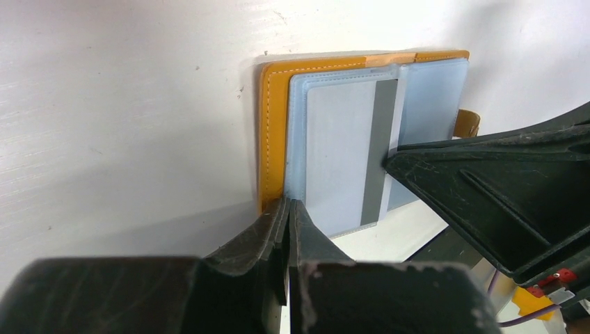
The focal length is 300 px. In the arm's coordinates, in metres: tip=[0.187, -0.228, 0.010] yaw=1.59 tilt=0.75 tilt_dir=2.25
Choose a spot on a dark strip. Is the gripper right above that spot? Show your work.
Dark strip: pixel (386, 87)
Where the gripper would land: (280, 197)
Error right in the picture ~ 0.062 m
Error up in the picture ~ 0.050 m
Picture right, in the arm's axes = (cos(yaw), sin(yaw)) = (cos(1.59), sin(1.59)) = (-0.019, 1.000)
Picture up, in the arm's axes = (-sin(yaw), cos(yaw)) = (-1.000, -0.019)
Move = error right * picture right + error up * picture up = 0.062 * (-0.019, 1.000) + 0.050 * (-1.000, -0.019) = (-0.051, 0.061) m
Goal = tip + move = (0.187, -0.228) + (-0.051, 0.061) = (0.136, -0.167) m
Length of the move = sqrt((-0.051)**2 + 0.061**2) = 0.080 m
Lined up (within 0.02 m)? 0.080 >= 0.02, so no
